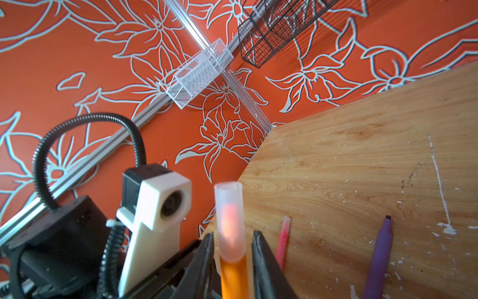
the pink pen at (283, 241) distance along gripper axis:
16.7 cm
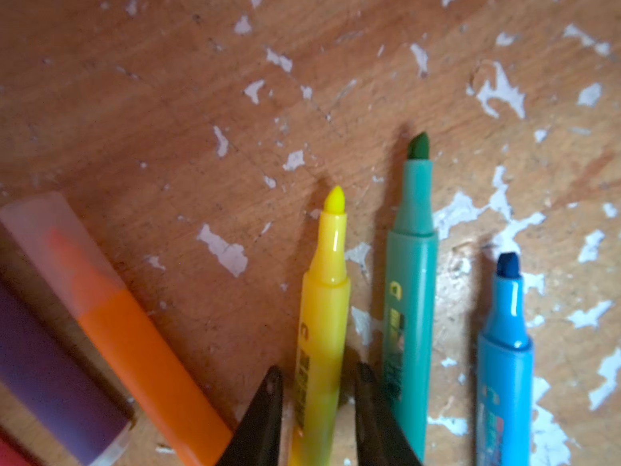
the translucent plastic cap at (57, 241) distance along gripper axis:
0.9 cm
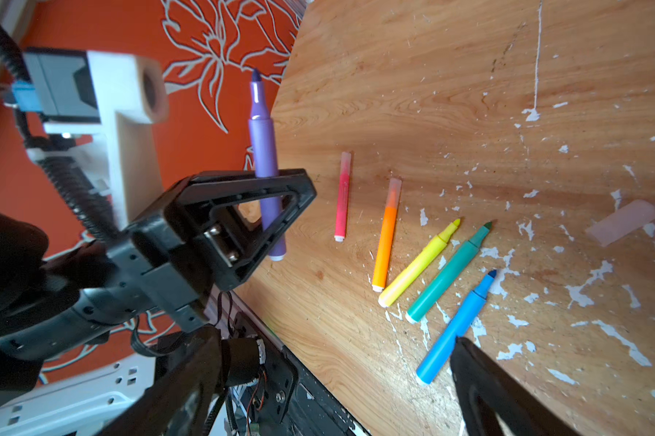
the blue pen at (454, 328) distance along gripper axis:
9.7 cm
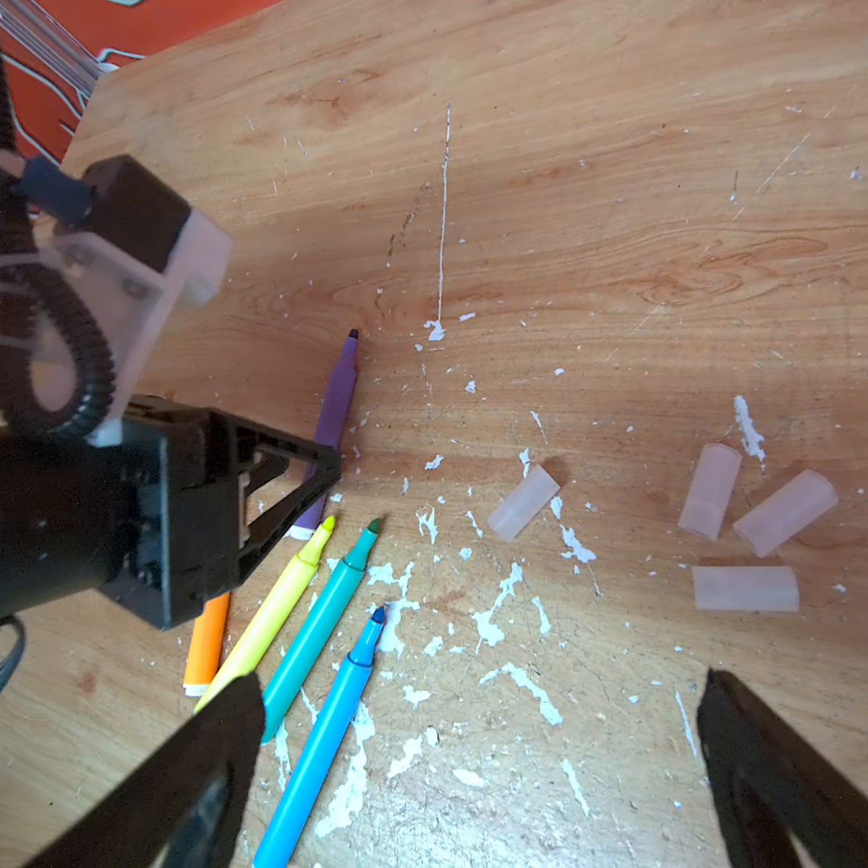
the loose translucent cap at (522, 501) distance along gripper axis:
13.0 cm
